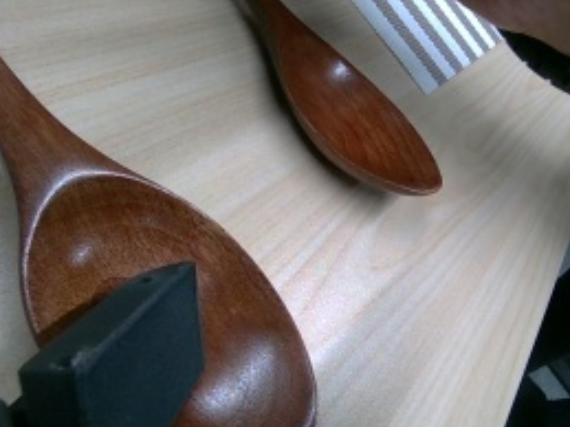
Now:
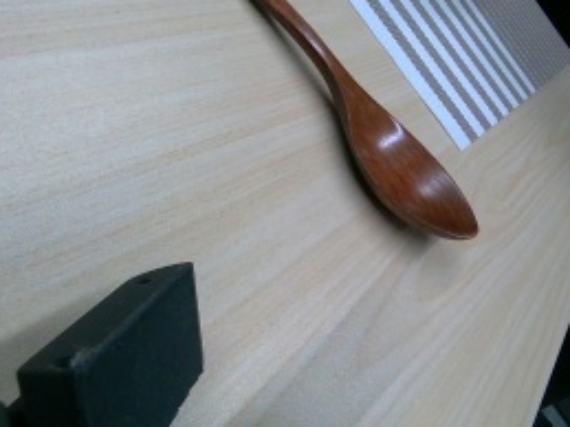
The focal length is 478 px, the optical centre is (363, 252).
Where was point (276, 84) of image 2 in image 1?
[186, 14]
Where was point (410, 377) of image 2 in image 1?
[361, 362]
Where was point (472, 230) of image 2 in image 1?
[434, 183]
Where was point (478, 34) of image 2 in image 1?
out of view
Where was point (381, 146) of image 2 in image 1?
[325, 89]
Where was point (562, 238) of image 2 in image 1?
[545, 192]
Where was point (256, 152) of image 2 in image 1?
[157, 96]
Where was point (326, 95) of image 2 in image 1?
[254, 28]
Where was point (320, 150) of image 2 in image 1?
[245, 94]
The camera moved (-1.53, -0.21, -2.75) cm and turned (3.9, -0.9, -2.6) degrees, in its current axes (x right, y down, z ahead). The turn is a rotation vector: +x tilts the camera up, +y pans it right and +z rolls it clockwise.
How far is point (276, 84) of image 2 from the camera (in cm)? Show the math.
Same point in image 1: (186, 14)
Lens distortion: small
With the camera's turn undone = (186, 14) rotated by (-3.9, 0.9, 2.6) degrees = (210, 47)
Parallax in x = 210 - 276 = -66 px
Pixels from centre = 210 - 363 = -153 px
Depth = (focal length * move right - pixels from centre * move ahead) / parallax = (478 * (-1.53) - (-153) * (-2.75)) / (-66) = (-731.34 - 420.75) / (-66) = -1152.09 / (-66) = 17.5 cm
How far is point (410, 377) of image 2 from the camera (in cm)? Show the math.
Same point in image 1: (361, 362)
Lens distortion: small
With the camera's turn undone = (361, 362) rotated by (-3.9, 0.9, 2.6) degrees = (363, 397)
Parallax in x = 363 - 410 = -47 px
Pixels from centre = 363 - 363 = 0 px
Depth = (focal length * move right - pixels from centre * move ahead) / parallax = (478 * (-1.53) - 0 * (-2.75)) / (-47) = (-731.34 - 0) / (-47) = -731.34 / (-47) = 15.6 cm
